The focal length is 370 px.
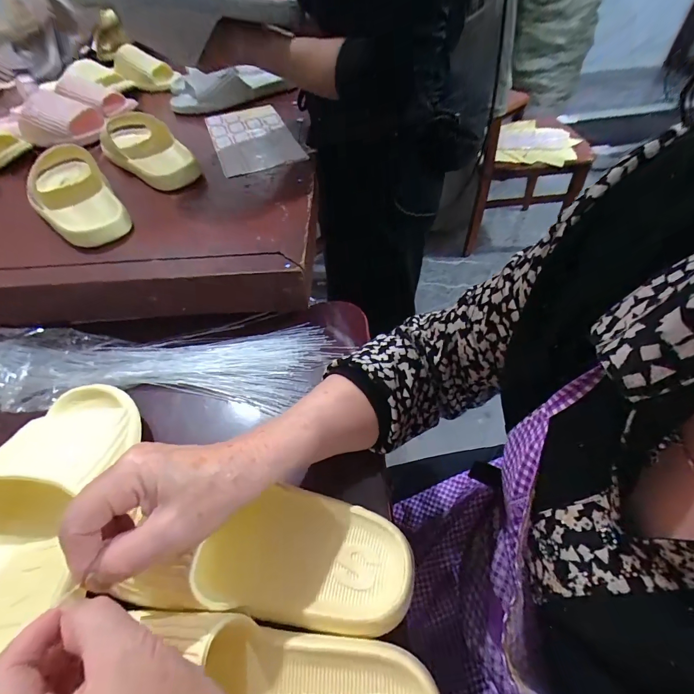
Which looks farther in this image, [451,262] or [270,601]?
[451,262]

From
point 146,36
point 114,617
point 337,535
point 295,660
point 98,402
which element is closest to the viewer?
point 114,617

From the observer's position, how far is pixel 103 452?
1.010 feet

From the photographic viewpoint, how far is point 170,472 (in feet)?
0.71

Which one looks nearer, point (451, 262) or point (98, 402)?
point (98, 402)

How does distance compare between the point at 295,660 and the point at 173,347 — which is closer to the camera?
the point at 295,660

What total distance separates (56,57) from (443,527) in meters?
1.42

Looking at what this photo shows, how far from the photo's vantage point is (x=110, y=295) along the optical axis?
436 millimetres

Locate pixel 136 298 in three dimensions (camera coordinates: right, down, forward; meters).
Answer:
(-0.255, -0.058, 0.442)

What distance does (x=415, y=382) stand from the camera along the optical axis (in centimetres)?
32.6

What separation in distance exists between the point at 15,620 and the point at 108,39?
1.28 m

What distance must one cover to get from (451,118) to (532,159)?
1.07m

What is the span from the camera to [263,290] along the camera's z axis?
1.418 ft

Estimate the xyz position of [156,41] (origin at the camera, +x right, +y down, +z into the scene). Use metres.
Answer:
(-0.278, -0.444, 0.533)

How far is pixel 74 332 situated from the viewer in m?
0.44

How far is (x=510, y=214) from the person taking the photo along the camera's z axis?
6.571 feet

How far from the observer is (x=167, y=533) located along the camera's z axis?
205 millimetres

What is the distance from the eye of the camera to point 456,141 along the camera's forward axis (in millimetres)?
596

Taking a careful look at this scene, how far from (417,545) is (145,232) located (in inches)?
21.90

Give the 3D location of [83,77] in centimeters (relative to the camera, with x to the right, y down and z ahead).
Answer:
(-57.2, -58.3, 79.3)

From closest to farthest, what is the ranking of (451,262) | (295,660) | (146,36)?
1. (295,660)
2. (146,36)
3. (451,262)

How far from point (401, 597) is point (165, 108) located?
939mm

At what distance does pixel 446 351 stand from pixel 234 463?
0.636ft
